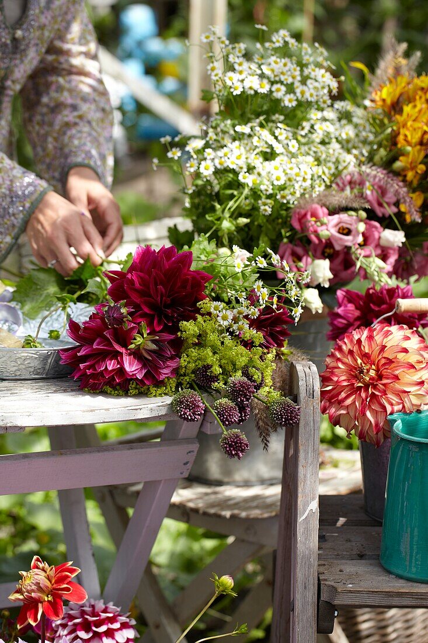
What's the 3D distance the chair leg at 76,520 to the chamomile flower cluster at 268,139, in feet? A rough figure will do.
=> 2 ft.
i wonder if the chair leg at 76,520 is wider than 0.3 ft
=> No.
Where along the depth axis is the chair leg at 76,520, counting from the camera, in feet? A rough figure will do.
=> 6 ft.
